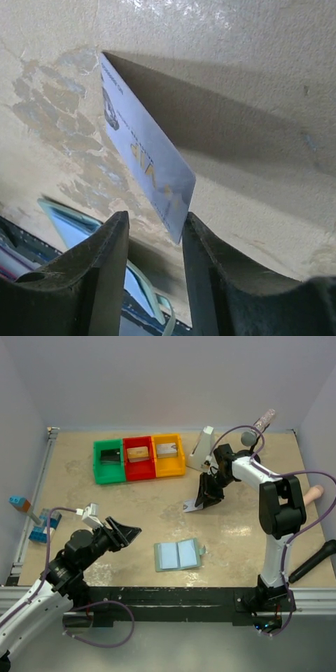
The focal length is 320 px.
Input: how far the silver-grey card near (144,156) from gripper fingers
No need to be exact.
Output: Around 3 cm
